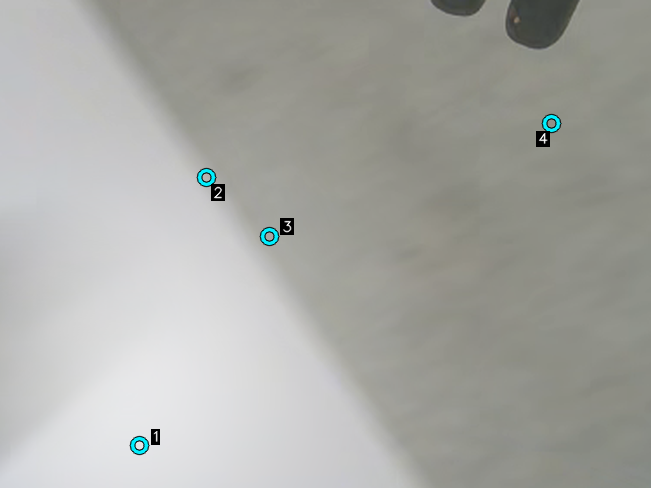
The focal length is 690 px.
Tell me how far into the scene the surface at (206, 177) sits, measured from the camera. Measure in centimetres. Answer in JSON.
{"answer_cm": 57.3}

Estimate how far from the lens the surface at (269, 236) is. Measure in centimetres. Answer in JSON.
{"answer_cm": 58.7}

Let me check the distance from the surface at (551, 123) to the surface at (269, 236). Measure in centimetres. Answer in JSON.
{"answer_cm": 24.2}

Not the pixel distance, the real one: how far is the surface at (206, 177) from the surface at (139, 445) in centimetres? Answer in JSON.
{"answer_cm": 27.3}

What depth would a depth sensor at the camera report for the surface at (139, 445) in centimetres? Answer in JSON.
{"answer_cm": 35.3}

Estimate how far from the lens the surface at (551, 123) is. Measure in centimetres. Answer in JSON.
{"answer_cm": 53.5}

